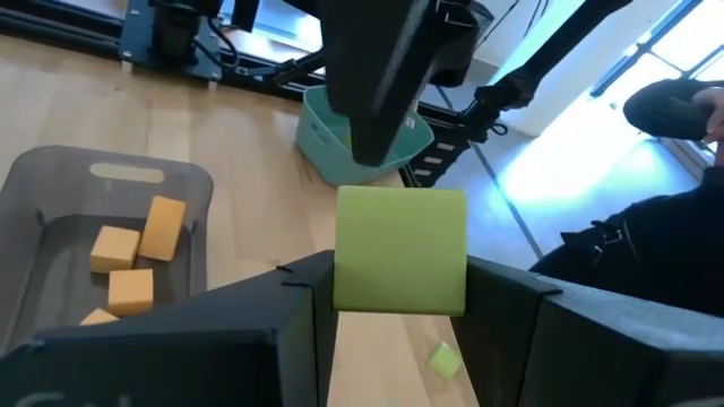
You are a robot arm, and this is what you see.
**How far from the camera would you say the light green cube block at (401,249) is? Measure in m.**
Looks like 0.098 metres.

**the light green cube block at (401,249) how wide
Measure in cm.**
Looks like 3.5 centimetres.

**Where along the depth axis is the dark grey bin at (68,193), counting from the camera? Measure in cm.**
Roughly 33.2 centimetres from the viewpoint.

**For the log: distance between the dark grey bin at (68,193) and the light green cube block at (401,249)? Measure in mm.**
roughly 366 millimetres

